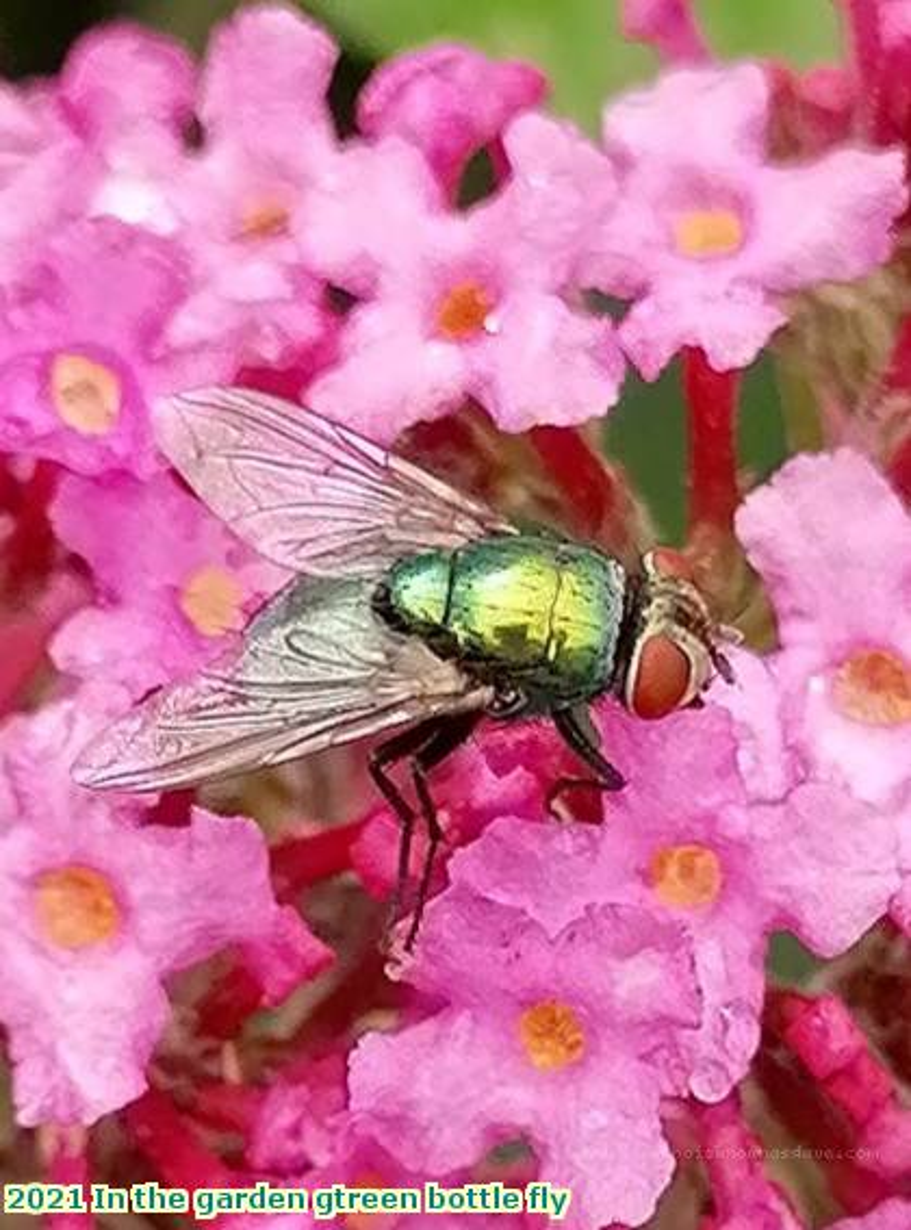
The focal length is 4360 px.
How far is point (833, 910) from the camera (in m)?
0.079
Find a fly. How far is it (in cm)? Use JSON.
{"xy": [398, 623], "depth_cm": 8.0}
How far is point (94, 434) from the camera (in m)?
0.086
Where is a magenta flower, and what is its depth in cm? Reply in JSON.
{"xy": [701, 868], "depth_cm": 8.1}
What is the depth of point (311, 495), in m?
0.084
